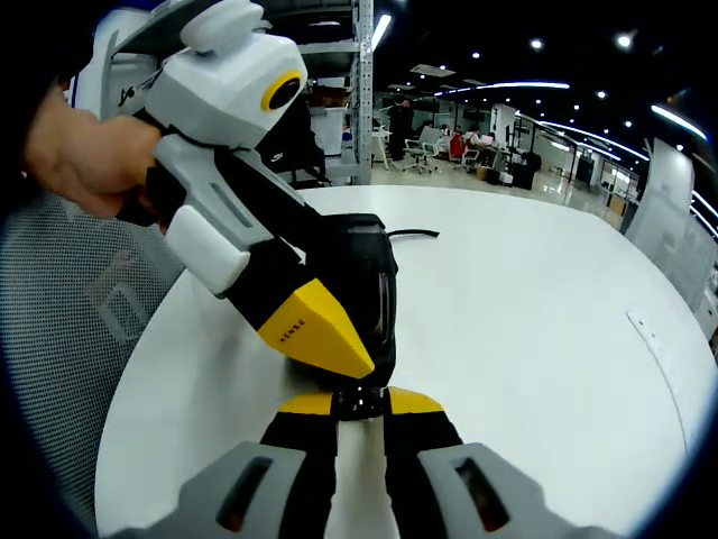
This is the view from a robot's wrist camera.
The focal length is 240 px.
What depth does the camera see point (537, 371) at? 0.134m
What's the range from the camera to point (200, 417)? 0.105m
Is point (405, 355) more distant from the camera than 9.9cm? Yes
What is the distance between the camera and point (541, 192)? 3.682m
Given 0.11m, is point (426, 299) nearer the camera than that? No
